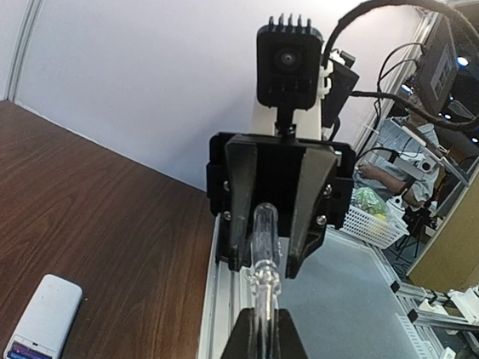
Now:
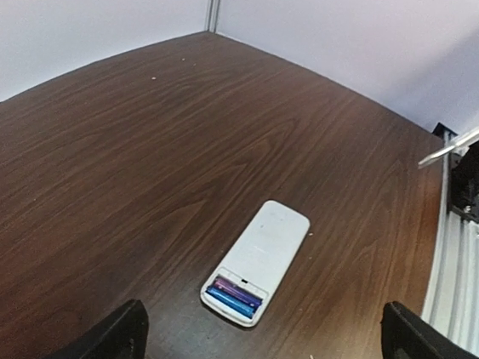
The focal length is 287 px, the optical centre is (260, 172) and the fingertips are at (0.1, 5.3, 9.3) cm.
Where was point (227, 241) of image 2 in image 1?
[18, 312]
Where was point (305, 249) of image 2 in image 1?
[83, 312]
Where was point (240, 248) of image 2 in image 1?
[28, 318]
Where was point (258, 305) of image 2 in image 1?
out of view
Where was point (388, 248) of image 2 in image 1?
[157, 302]
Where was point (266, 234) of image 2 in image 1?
[47, 303]
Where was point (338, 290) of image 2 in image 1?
[115, 343]
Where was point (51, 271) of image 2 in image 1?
out of view
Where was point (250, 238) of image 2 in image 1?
[34, 308]
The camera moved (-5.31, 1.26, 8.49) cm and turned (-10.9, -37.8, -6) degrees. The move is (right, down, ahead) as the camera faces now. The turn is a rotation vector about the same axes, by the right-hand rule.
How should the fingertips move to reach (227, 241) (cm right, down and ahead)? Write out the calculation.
In image 1: (18, 312)
Lens distortion: too large to triangulate
Estimated depth ≈ 28.0 cm
Right of the camera ≈ -3.3 cm
Down from the camera ≈ 6.9 cm
Offset = (right, down, depth) − fingertips = (-3.3, 6.9, 28.0) − (0.1, 5.3, 9.3) = (-3.4, 1.6, 18.7) cm
Would the fingertips close on that exact spot? no
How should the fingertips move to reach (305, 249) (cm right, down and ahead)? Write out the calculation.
In image 1: (83, 312)
Lens distortion: too large to triangulate
Estimated depth ≈ 29.0 cm
Right of the camera ≈ 4.7 cm
Down from the camera ≈ 8.1 cm
Offset = (right, down, depth) − fingertips = (4.7, 8.1, 29.0) − (0.1, 5.3, 9.3) = (4.6, 2.8, 19.7) cm
Would the fingertips close on that exact spot? no
